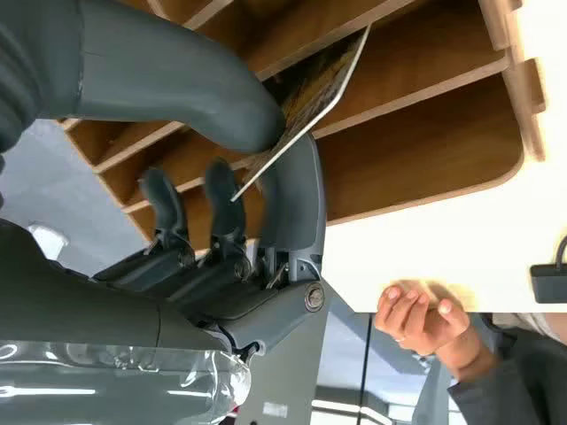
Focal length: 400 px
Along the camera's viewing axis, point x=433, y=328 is 420 millimetres out.
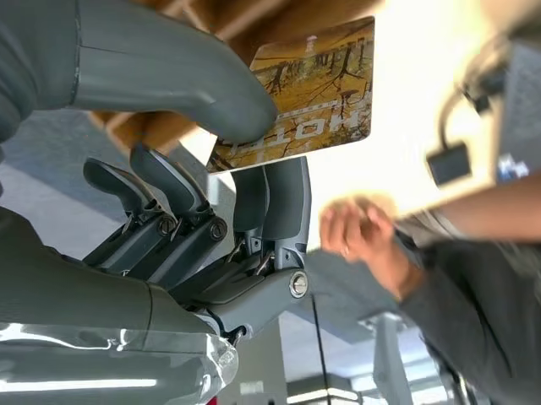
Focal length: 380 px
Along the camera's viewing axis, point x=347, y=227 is 477 millimetres out.
